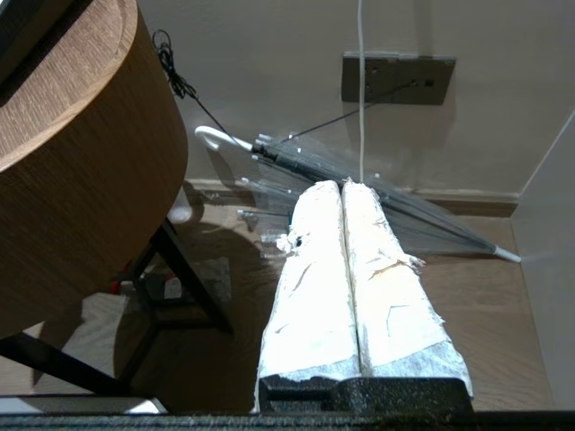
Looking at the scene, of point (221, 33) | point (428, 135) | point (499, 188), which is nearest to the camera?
point (221, 33)

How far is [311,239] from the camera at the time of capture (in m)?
0.093

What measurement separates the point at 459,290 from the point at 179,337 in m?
0.589

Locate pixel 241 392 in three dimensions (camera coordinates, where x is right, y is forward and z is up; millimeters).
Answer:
(-87, 732, -335)

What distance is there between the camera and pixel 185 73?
0.680m

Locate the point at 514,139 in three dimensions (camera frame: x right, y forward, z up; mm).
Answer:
(428, 704, 143)

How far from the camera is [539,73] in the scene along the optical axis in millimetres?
584

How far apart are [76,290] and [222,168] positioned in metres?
0.568

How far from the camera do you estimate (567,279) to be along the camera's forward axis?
2.063 ft

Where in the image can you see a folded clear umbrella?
[418,212]

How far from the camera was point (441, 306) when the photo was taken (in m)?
0.780

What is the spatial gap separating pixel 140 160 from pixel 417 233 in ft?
2.053

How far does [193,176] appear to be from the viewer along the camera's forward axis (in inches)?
37.02

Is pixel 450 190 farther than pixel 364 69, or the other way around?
pixel 450 190

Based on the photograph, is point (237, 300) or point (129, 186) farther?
point (237, 300)

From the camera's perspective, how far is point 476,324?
0.751 meters

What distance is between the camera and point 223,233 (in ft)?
3.044

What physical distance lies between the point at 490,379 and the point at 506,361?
4.9 centimetres
